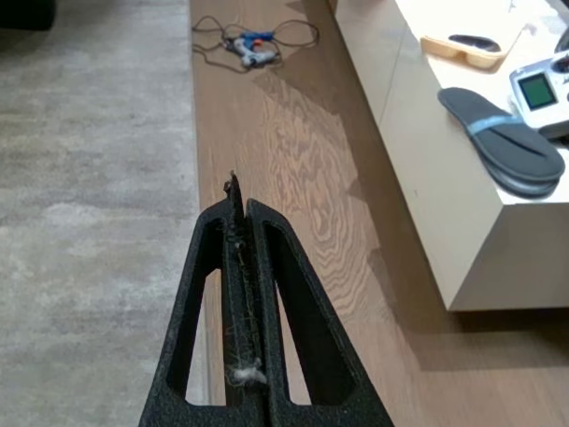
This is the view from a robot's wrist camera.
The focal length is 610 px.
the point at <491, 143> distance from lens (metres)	1.06
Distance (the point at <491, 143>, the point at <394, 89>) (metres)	0.47
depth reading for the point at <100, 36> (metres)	1.98
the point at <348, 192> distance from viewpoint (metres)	1.59
